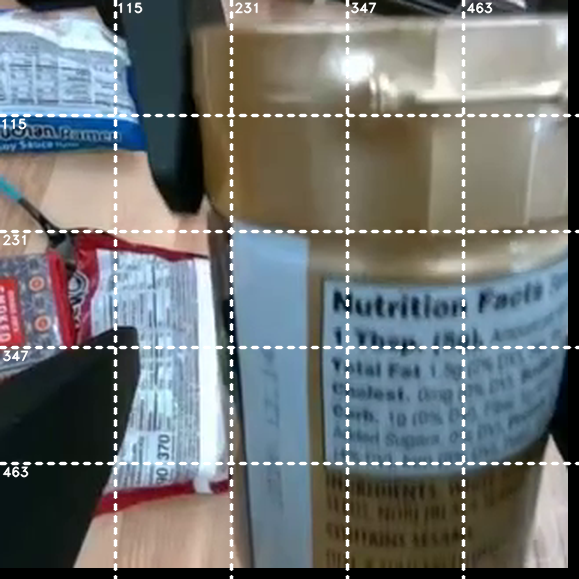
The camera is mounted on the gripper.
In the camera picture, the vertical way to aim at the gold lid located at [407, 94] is up.
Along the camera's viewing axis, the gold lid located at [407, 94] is 2 inches out.
